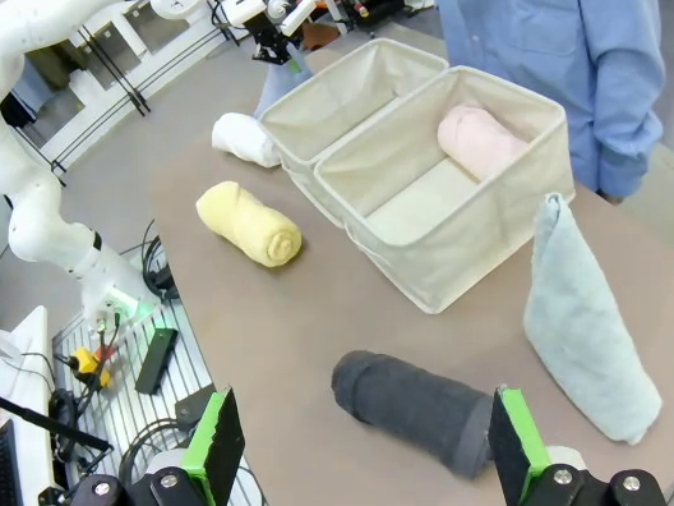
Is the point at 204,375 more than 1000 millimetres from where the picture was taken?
No
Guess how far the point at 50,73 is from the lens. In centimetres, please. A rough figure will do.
About 331 centimetres
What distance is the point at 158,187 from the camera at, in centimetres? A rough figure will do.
About 107 centimetres
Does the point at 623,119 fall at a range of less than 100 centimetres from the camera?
Yes
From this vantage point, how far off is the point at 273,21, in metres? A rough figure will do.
About 0.71 metres
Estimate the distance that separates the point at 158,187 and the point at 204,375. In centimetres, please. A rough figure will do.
About 48 centimetres
